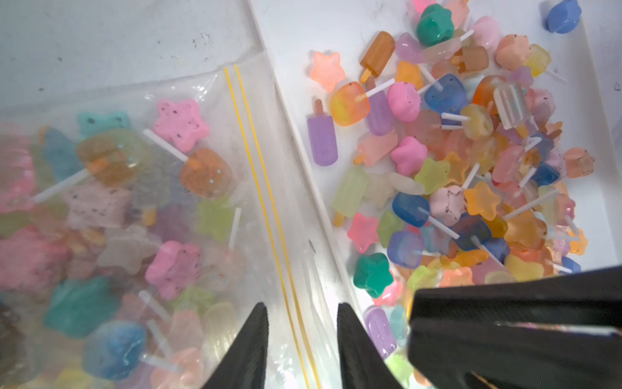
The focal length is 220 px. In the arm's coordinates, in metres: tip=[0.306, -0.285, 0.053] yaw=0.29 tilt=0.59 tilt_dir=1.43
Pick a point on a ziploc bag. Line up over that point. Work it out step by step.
Ziploc bag: at (152, 238)
Spot straight below the gripper: (291, 288)
Gap right in the picture ≈ -0.067 m
Gap up in the picture ≈ 0.030 m
Picture right, in the arm's axes = (cos(yaw), sin(yaw)) = (cos(0.29), sin(0.29)) = (0.958, 0.286)
Picture up, in the arm's axes = (-sin(yaw), cos(yaw)) = (-0.286, 0.958)
Move = gap right × picture right + gap up × picture up = -0.067 × (0.958, 0.286) + 0.030 × (-0.286, 0.958) = (-0.073, 0.010) m
New position = tip + move = (0.306, -0.285) + (-0.073, 0.010) = (0.233, -0.275) m
Distance to move = √((-0.073)² + 0.010²) = 0.074 m
Lined up to begin with (within 0.02 m)? 0.074 ≥ 0.02, so no
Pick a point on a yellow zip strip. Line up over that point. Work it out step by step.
Yellow zip strip: at (236, 66)
Spot straight below the gripper: (291, 288)
Gap right in the picture ≈ -0.032 m
Gap up in the picture ≈ 0.116 m
Picture right, in the arm's axes = (cos(yaw), sin(yaw)) = (cos(0.29), sin(0.29)) = (0.958, 0.286)
Picture up, in the arm's axes = (-sin(yaw), cos(yaw)) = (-0.286, 0.958)
Move = gap right × picture right + gap up × picture up = -0.032 × (0.958, 0.286) + 0.116 × (-0.286, 0.958) = (-0.064, 0.102) m
New position = tip + move = (0.306, -0.285) + (-0.064, 0.102) = (0.242, -0.183) m
Distance to move = √((-0.064)² + 0.102²) = 0.120 m
Lined up to begin with (within 0.02 m)? 0.120 ≥ 0.02, so no
